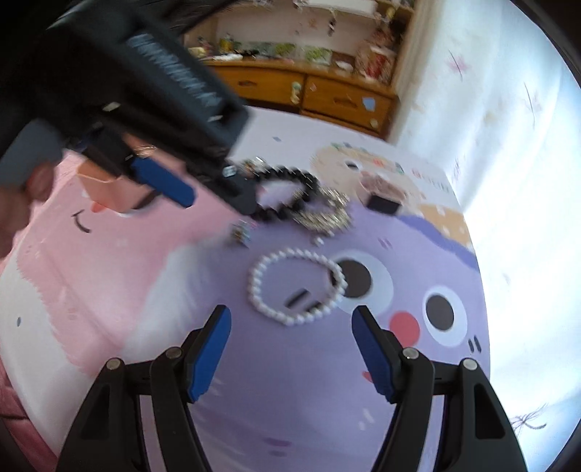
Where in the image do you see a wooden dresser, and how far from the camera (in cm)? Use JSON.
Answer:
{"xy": [309, 91], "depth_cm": 69.9}

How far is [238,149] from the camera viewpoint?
0.298 m

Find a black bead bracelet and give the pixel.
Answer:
(287, 196)

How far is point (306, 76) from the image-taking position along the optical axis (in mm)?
653

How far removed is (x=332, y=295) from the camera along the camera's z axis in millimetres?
178

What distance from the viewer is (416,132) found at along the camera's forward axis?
16.32 inches

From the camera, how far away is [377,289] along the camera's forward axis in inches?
7.35

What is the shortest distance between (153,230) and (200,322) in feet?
0.368

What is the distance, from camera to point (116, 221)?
19.3 centimetres

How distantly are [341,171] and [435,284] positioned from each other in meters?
0.193

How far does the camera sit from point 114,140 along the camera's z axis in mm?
88

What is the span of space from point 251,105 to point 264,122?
1.971ft

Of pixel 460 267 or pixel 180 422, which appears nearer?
pixel 180 422

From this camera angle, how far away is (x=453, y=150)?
34.8 cm

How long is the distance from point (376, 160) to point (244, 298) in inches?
12.30

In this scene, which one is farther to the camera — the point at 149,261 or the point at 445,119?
the point at 445,119

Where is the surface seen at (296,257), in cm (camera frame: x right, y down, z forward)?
(0.4, 0.6, 19.7)

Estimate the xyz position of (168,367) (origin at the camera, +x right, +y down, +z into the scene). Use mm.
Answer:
(-44, 42, 62)

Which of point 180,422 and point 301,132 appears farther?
point 301,132
